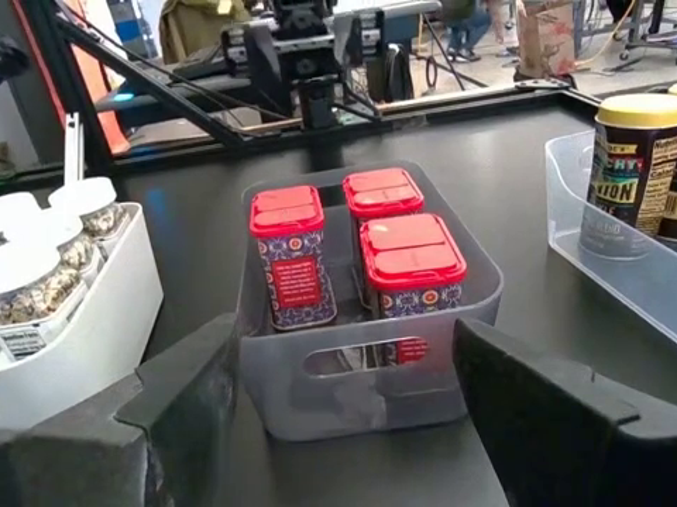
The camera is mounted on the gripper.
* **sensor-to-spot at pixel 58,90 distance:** 666 mm
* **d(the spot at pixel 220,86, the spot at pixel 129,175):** 450 mm
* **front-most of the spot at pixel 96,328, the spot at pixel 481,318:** The spot at pixel 481,318
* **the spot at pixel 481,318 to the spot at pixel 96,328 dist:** 211 mm
